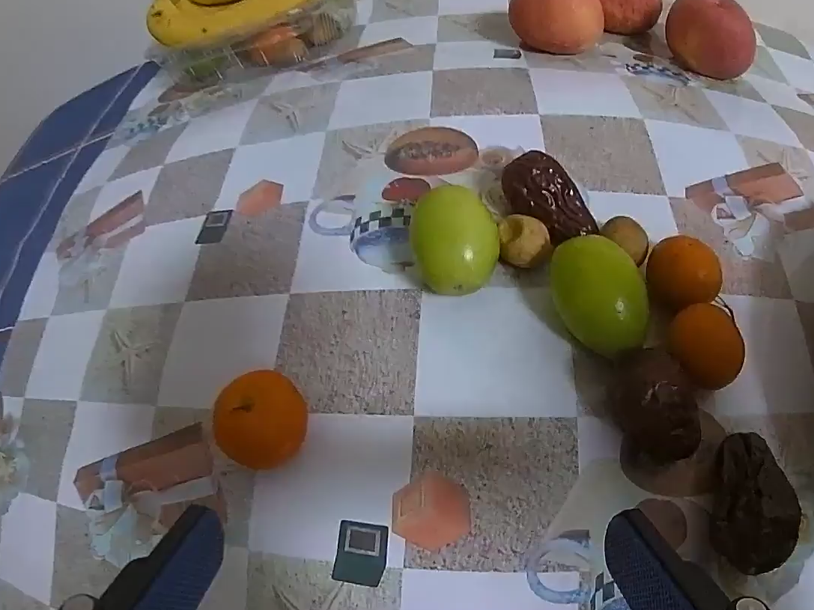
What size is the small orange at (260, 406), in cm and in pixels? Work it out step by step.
True size ≈ 3.9 cm
Endpoints: (260, 370), (260, 469)
Size in pixels = 469 - 370 = 99 px
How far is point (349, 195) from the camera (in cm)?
23.9
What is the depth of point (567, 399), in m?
0.179
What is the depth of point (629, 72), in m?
0.251
